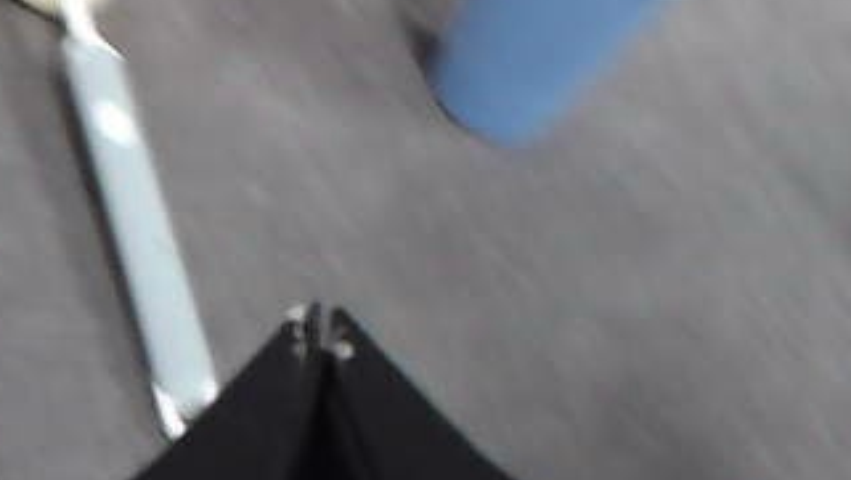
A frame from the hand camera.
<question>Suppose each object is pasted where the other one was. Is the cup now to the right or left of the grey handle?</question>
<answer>left</answer>
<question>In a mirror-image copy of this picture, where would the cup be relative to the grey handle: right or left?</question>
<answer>left</answer>
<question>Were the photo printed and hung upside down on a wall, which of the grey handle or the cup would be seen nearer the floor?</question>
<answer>the cup</answer>
